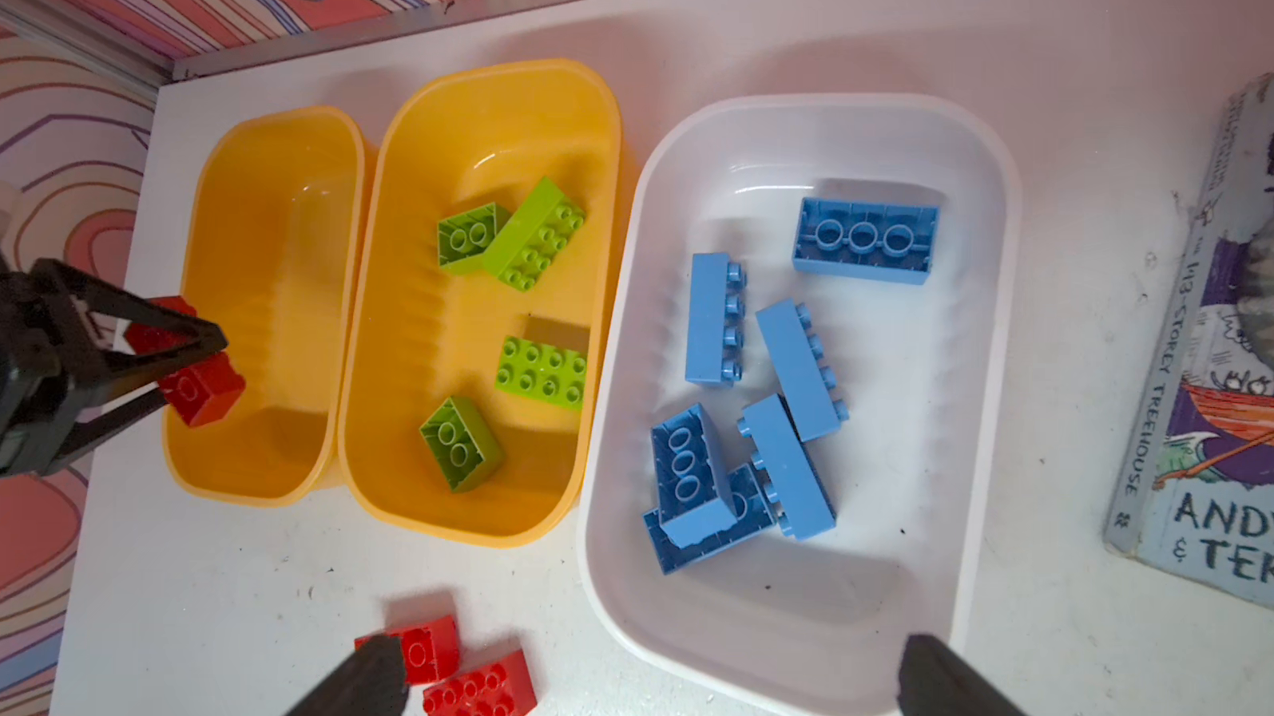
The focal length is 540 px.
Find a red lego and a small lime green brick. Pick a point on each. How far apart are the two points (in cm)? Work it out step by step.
Red lego: pixel (486, 698), depth ~ 31.5 cm
Small lime green brick: pixel (459, 436), depth ~ 33.9 cm
Offset across the image ~ 14.3 cm
Depth offset = 33.9 - 31.5 = 2.4 cm
Distance = sqrt(offset across the image**2 + depth offset**2) = sqrt(14.3**2 + 2.4**2) = 14.5 cm
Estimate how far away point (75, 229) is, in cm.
53.8
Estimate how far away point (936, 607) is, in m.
0.218
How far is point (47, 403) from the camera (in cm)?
23.0
